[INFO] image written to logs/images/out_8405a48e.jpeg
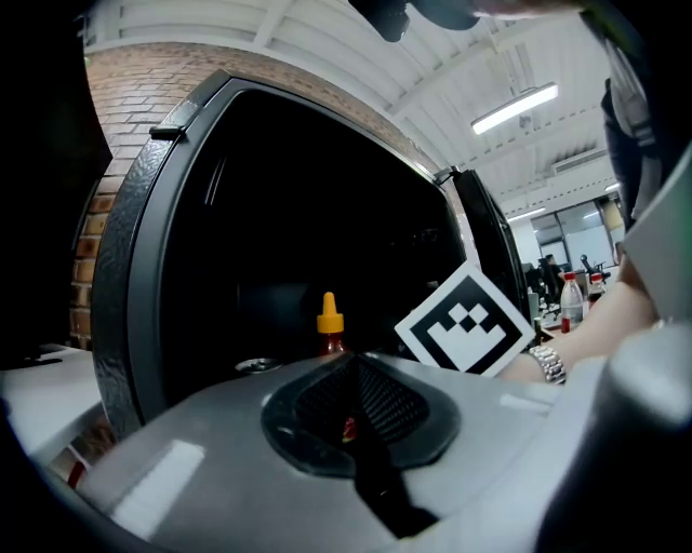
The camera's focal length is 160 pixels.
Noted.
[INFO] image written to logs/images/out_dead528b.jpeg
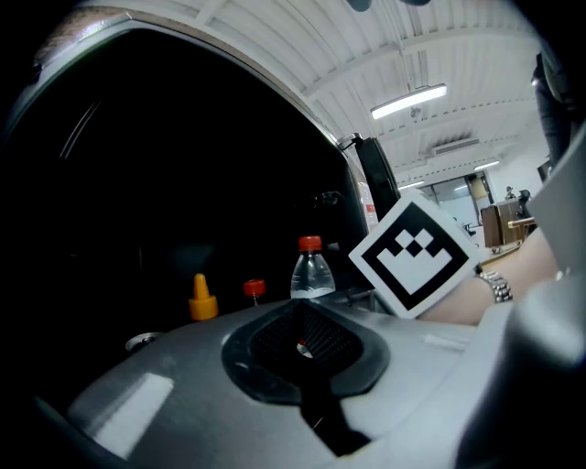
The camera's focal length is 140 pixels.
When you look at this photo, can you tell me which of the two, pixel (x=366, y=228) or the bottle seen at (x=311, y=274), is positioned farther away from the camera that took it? Pixel (x=366, y=228)
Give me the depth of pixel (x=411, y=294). 7.0 cm
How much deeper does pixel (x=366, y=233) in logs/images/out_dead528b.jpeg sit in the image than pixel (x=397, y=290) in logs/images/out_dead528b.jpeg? 13.8 cm
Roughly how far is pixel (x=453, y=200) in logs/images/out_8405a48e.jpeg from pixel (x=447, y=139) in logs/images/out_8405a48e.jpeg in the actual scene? 99.1 cm
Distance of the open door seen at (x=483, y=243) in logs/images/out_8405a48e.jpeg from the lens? 21.3 cm
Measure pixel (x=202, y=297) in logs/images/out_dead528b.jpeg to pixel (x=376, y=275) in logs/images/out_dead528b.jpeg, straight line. 16.0 cm
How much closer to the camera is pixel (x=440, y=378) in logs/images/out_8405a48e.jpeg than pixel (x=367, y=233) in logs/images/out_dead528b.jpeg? 15.1 cm
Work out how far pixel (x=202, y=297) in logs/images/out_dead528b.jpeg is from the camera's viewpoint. 12.0 cm
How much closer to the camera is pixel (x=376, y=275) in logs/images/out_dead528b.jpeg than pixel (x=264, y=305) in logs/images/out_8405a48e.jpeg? 25.0 cm
